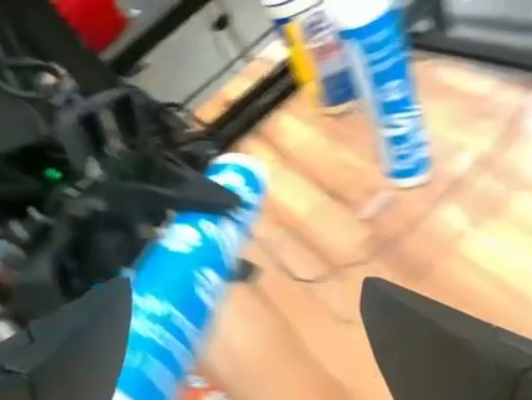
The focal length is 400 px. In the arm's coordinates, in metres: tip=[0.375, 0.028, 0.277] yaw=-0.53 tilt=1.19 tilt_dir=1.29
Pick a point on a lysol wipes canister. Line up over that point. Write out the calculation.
Lysol wipes canister: pixel (185, 267)
Where the gripper would land: below the image
Error right in the image ≈ -0.055 m
Error up in the image ≈ 0.060 m
Image right, in the arm's axes = (cos(yaw), sin(yaw)) = (cos(-0.53), sin(-0.53)) = (0.863, -0.506)
Image up, in the arm's axes = (-sin(yaw), cos(yaw)) = (0.506, 0.863)
Move = error right · image right + error up · image up = -0.055 · (0.863, -0.506) + 0.060 · (0.506, 0.863) = (-0.017, 0.080) m
Target = tip + move = (0.375, 0.028) + (-0.017, 0.080) = (0.358, 0.108) m
Distance to move = √((-0.017)² + 0.080²) = 0.082 m
Lined up to begin with (within 0.02 m)? 0.082 ≥ 0.02, so no
